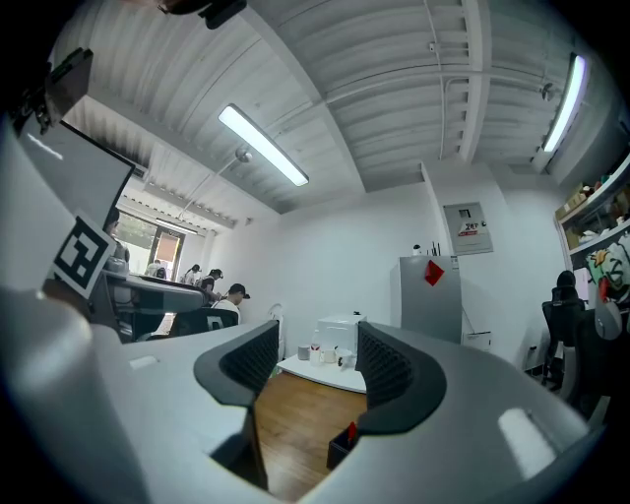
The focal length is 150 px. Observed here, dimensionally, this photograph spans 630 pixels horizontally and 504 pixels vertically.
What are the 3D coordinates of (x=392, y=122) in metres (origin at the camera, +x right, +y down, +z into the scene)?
(0.771, -1.324, 1.156)

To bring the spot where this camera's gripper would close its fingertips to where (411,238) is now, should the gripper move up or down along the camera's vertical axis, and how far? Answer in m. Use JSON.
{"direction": "up", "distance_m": 0.189}

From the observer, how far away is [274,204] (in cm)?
273.0

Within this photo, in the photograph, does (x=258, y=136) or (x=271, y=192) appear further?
(x=271, y=192)

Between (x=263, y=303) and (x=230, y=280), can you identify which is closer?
(x=263, y=303)

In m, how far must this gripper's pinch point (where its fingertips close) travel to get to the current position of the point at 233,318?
0.69

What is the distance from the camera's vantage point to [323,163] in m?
1.83

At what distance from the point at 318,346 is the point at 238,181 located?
245.5cm

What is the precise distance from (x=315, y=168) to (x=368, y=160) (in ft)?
2.38

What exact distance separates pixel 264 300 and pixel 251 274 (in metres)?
0.67

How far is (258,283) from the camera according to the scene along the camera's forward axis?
103.28 inches

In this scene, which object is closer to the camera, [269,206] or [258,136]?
[258,136]

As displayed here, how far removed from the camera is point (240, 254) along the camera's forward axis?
3200mm

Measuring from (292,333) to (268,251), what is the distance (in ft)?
4.97

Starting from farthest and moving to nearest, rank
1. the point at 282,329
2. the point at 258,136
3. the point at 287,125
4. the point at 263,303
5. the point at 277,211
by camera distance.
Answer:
the point at 277,211 > the point at 263,303 > the point at 282,329 > the point at 287,125 > the point at 258,136

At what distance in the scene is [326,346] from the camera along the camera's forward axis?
37.56 inches

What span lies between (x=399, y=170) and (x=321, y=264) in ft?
5.66

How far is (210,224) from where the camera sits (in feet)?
12.98

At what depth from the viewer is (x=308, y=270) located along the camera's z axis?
7.070ft

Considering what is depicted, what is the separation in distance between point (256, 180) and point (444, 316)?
2.86 metres

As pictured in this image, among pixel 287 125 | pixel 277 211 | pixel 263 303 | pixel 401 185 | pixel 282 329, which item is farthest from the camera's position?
pixel 277 211

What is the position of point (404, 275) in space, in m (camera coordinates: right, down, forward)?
(0.651, 0.187, 1.021)

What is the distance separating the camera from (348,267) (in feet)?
6.10

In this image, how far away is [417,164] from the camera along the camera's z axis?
1606mm

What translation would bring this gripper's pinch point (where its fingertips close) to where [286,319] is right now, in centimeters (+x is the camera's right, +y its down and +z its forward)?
(-45.9, 99.3, 199.6)

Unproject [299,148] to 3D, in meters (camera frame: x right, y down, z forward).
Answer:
(-0.220, -1.251, 1.600)

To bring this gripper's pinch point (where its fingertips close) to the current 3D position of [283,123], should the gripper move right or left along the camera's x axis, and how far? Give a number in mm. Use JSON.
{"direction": "left", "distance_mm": 352}
